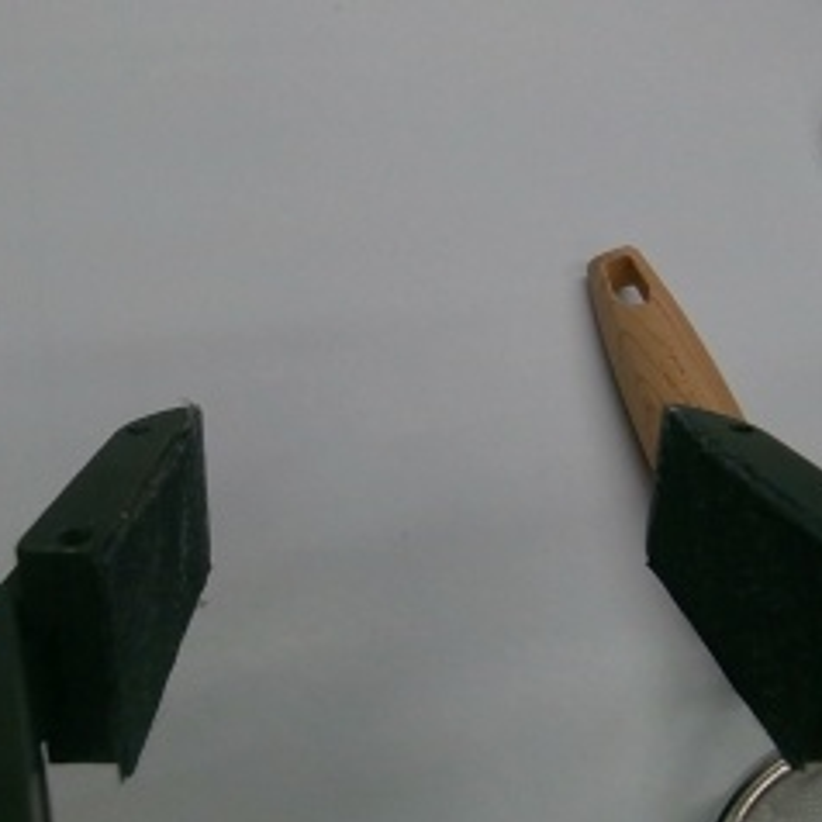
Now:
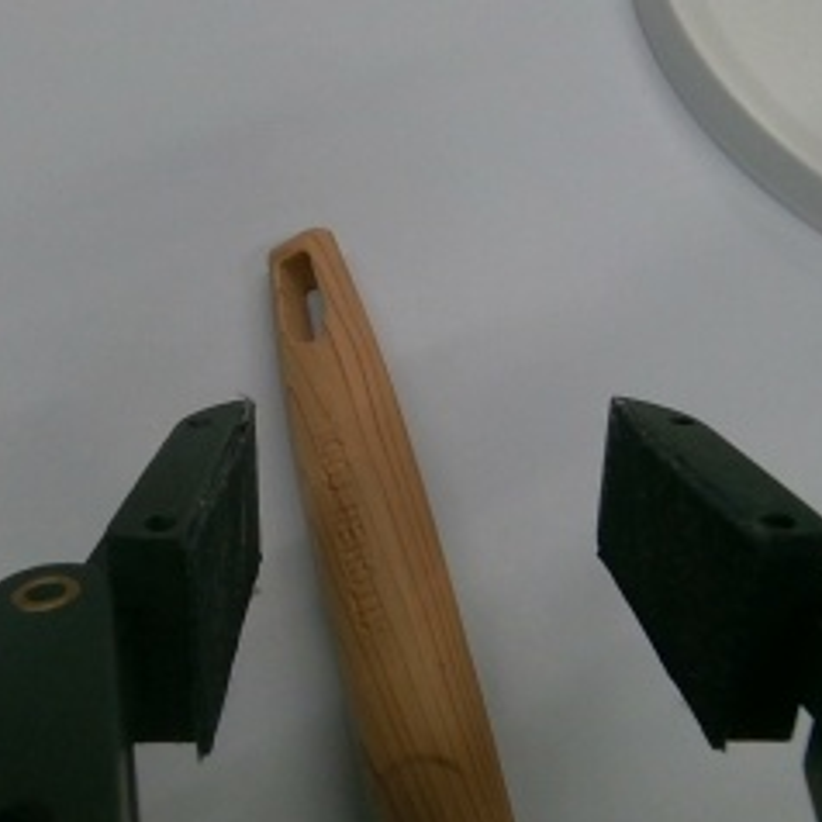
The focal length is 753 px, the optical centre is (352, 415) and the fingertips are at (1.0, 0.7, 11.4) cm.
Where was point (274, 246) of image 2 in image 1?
[592, 258]
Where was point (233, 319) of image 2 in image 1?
[559, 304]
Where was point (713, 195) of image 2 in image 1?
out of view
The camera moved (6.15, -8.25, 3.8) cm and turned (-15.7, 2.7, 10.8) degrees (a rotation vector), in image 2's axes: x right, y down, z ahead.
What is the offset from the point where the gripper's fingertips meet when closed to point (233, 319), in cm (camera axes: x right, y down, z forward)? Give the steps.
Match in image 1: (559, 304)
Lens distortion: small
Corrected for the turn = (559, 304) rotated by (15.7, -2.7, -10.8) degrees = (491, 44)
Shift in y = 44 − 319 = -275 px
Pixels from centre = 44 − 415 = -371 px
Depth = (focal length × move down − pixels from centre × move ahead) ÷ shift = (753 × (-8.25) − (-371) × 3.8) ÷ (-275) = (-6212.25 − (-1409.8)) ÷ (-275) = -4802.45 ÷ (-275) = 17.5 cm
Right of the camera = (x − centre x) × depth ÷ focal length = (233 − 352) × 17.5 ÷ 753 = -2.8 cm
Down from the camera = (y − centre y) × depth ÷ focal length = (319 − 415) × 17.5 ÷ 753 = -2.2 cm
From the fingertips = (right, down, depth) − fingertips = (-2.8, -2.2, 17.5) − (1.0, 0.7, 11.4) = (-3.8, -2.9, 6.1) cm
Between the fingers? no
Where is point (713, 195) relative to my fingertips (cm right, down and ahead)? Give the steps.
Match in image 1: out of view, so can't triangulate
Depth by eye ≈ 18.9 cm
Right of the camera = (x − centre x) × depth ÷ focal length = (713 − 352) × 18.9 ÷ 753 = 9.1 cm
Down from the camera = (y − centre y) × depth ÷ focal length = (195 − 415) × 18.9 ÷ 753 = -5.5 cm
From the fingertips = (right, down, depth) − fingertips = (9.1, -5.5, 18.9) − (1.0, 0.7, 11.4) = (8.1, -6.2, 7.5) cm
Between the fingers? no
